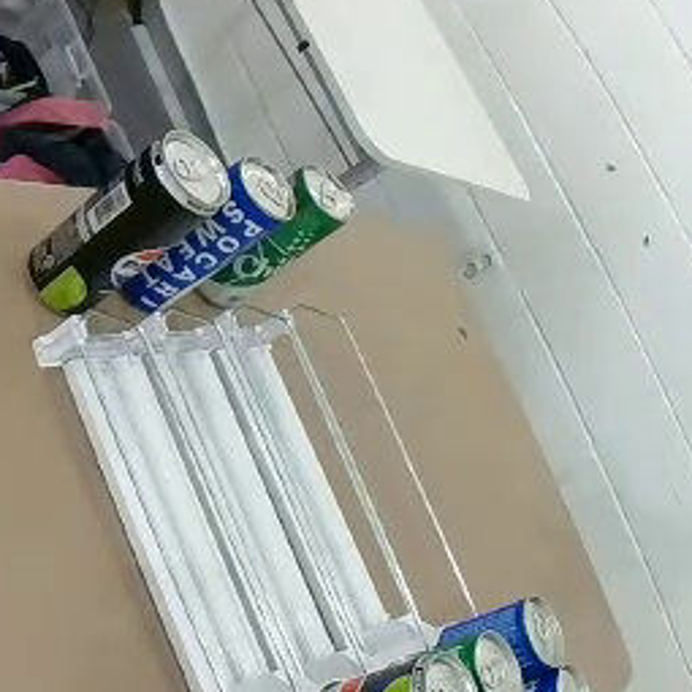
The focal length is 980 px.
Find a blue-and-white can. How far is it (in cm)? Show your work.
Location: (527, 622)
Edge pixels: (474, 616), (564, 655)
Apparent size = sqrt((564 - 474)^2 + (655 - 616)^2) = 98 px
Physical size: about 6.7 cm
Depth = focal length * physical size / apparent size = 980 * 6.7 / 98 = 67.0 cm
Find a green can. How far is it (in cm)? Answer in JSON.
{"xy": [321, 199], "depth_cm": 67.7}
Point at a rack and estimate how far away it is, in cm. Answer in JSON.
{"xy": [275, 609], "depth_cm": 65.3}
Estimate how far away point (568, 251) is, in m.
1.99
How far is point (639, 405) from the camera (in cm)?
193.3
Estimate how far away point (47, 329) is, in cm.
61.2
